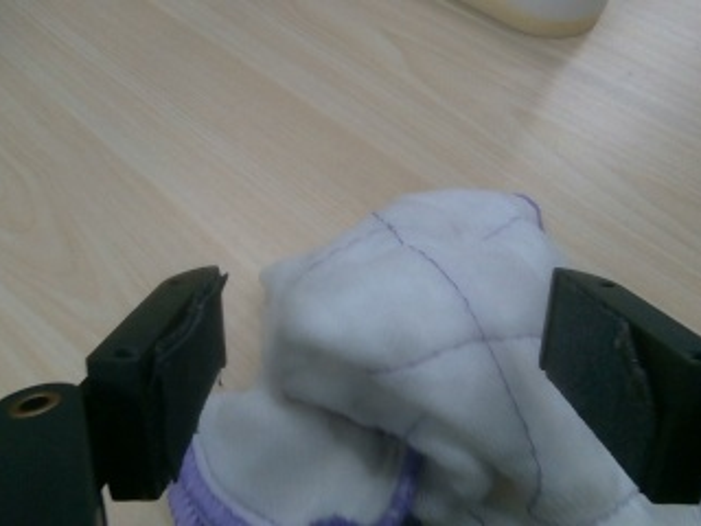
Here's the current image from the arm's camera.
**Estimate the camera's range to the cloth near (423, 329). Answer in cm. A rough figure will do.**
The cloth near (423, 329) sits about 12cm away.

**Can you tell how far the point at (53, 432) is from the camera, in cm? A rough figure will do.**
The camera is 6cm from the point at (53, 432).

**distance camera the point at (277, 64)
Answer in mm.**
Depth: 242mm.

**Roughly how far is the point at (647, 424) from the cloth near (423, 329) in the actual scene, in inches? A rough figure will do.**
My estimate is 2in.

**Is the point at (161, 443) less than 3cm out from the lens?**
No.

